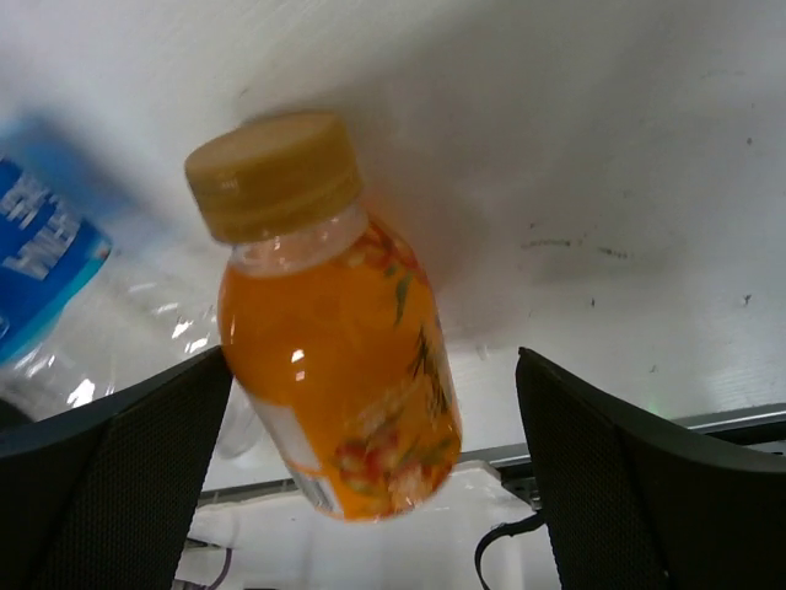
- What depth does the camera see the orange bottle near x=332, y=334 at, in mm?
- 119 millimetres
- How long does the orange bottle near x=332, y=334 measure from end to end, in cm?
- 12.1 centimetres
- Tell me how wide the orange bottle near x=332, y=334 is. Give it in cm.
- 5.8 centimetres
